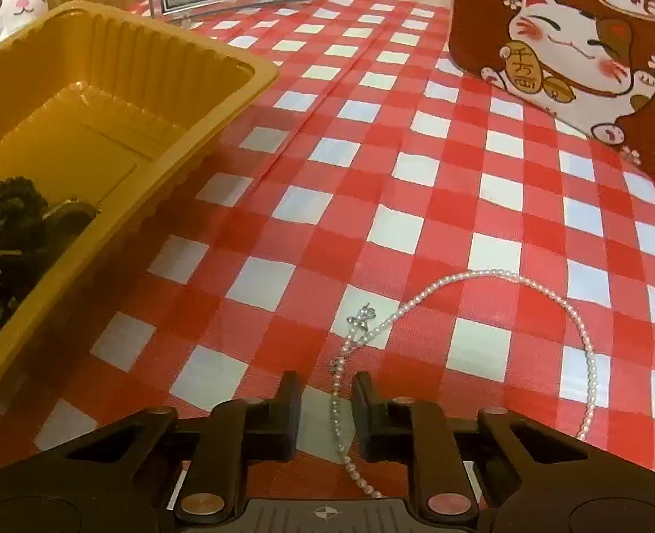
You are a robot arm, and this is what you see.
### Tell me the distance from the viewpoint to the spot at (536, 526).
47 millimeters

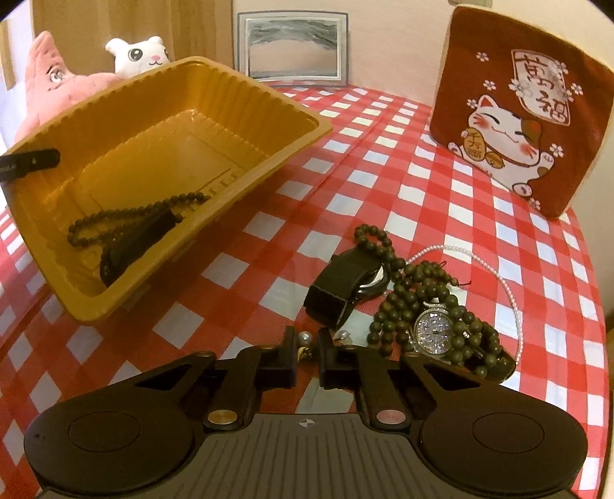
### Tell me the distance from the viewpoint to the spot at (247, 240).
228 millimeters

